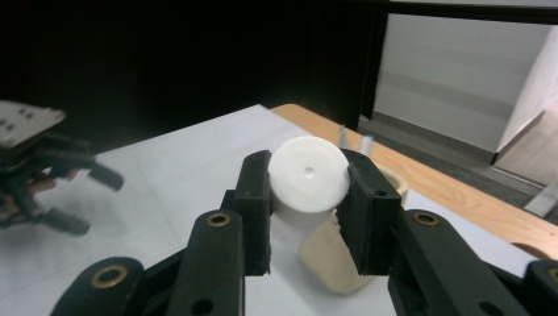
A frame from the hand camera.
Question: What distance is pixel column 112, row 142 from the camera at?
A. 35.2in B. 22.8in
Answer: A.

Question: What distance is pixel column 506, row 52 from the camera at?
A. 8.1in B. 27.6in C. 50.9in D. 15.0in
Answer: C.

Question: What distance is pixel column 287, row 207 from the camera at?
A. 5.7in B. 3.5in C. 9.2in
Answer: B.

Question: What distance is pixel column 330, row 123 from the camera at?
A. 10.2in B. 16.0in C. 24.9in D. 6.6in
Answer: C.

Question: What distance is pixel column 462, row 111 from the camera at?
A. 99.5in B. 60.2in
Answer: B.

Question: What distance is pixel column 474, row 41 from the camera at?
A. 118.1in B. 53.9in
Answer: B.

